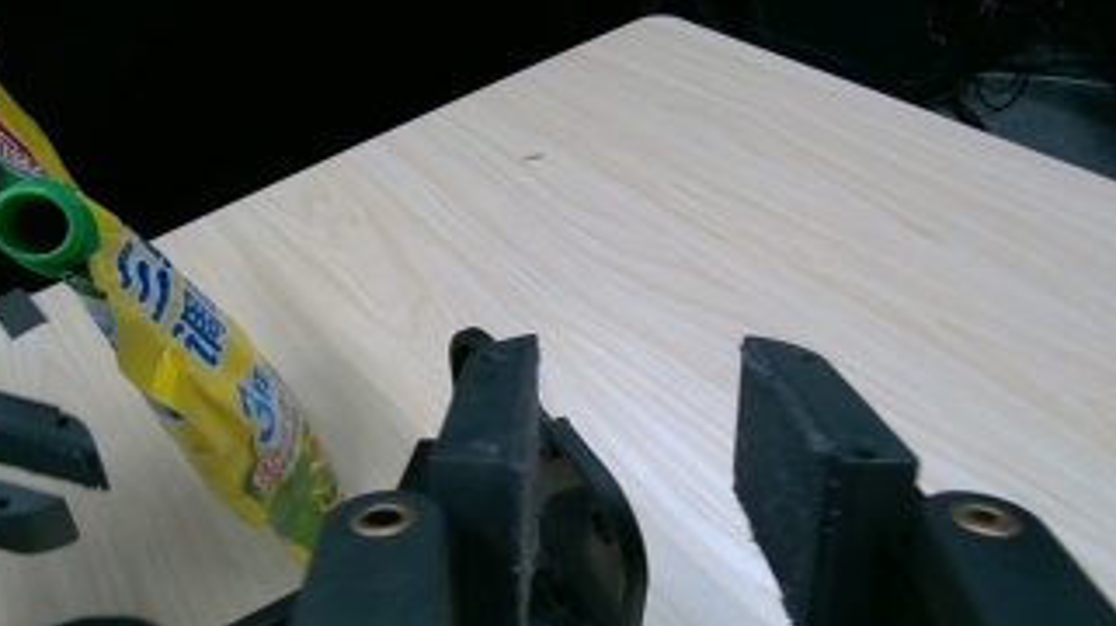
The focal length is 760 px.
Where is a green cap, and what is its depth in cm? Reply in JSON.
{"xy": [43, 224], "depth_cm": 17.4}
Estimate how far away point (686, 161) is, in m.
0.490
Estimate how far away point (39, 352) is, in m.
0.421
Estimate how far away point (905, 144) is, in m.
0.481
